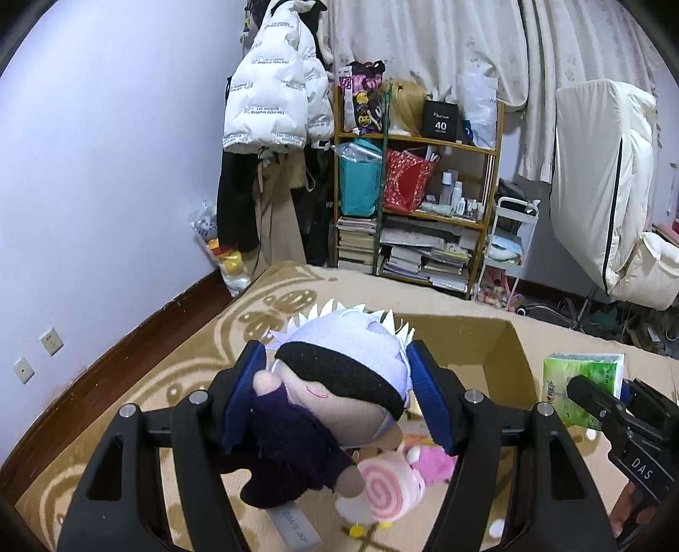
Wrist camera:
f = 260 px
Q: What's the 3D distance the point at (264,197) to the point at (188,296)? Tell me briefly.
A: Close to 63.6cm.
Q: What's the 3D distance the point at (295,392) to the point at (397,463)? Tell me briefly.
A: Close to 19.9cm.
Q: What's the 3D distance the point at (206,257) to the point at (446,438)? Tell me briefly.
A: Close to 137.6cm.
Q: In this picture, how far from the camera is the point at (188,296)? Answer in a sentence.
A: It's 118.5cm away.
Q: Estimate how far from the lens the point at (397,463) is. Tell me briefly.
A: Estimated at 21.3cm.
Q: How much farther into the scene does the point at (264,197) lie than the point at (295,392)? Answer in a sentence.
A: Depth difference is 97.8cm.
